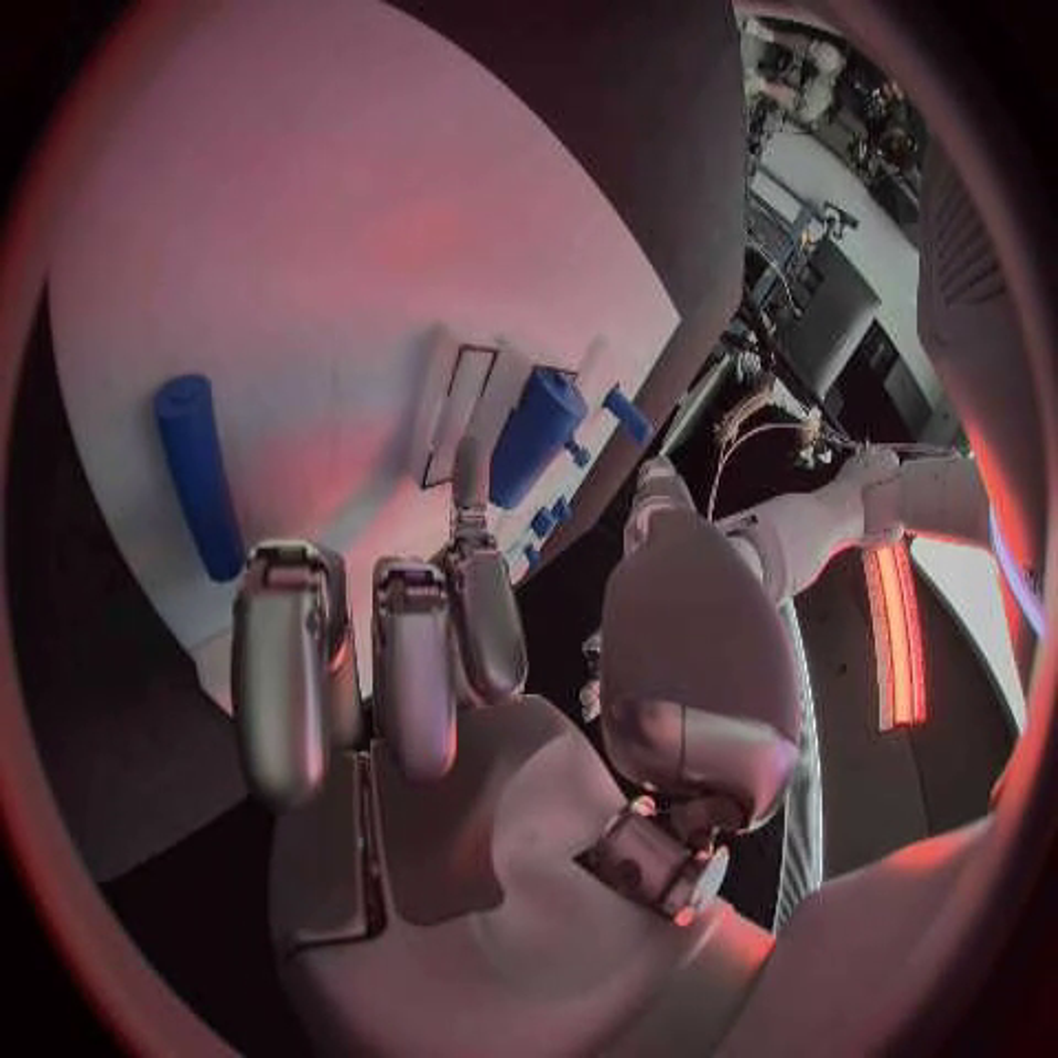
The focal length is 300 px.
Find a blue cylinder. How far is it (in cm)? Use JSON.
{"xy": [549, 408], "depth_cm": 12.0}
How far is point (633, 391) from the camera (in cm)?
27.6
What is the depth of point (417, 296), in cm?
7.7
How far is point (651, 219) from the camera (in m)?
0.123
